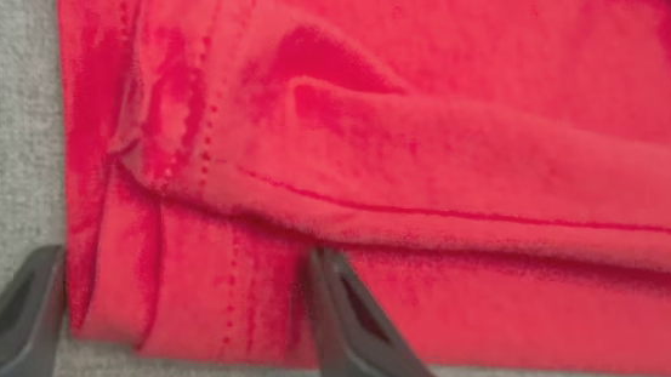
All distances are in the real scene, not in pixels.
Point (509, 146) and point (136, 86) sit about 74 millimetres from each other.
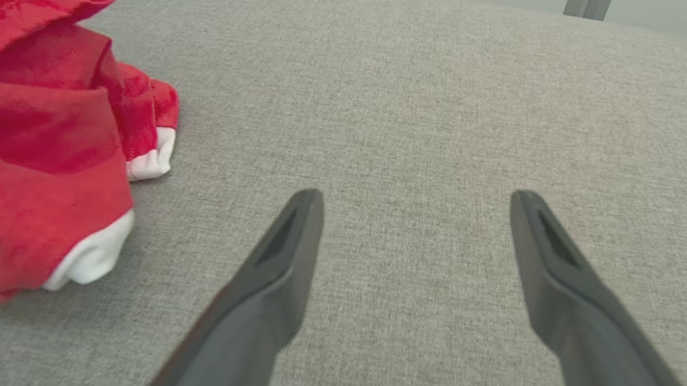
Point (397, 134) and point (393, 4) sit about 154 millimetres from each other.
